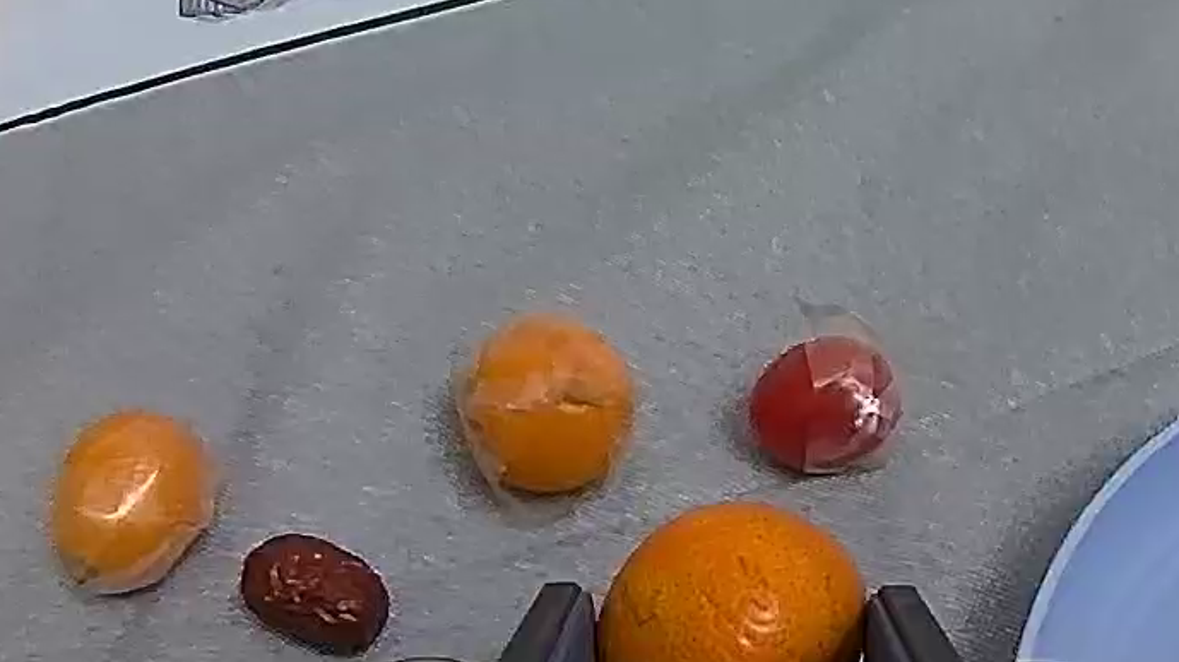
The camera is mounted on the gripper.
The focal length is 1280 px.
Would a robot be mistaken if it reported that the red date near (305, 587) appears left of the orange near (733, 618) in the camera image?
1. yes
2. no
2
If the red fruit near (827, 394) were nudged slightly to the left from the camera's view, would the red fruit near (827, 394) and the red date near (305, 587) end up further apart or closer together?
1. closer together
2. further apart
1
Adding atmospheric haze in post, where far objects fade toward gray, which of the red date near (305, 587) or the orange near (733, 618) would keep more of its original color?
1. the red date
2. the orange
2
If the orange near (733, 618) and the red date near (305, 587) were lined up directly in front of the lens without changing how far each is from it, which would be at least partly hidden, the orange near (733, 618) or the red date near (305, 587)?
1. the red date
2. the orange
1
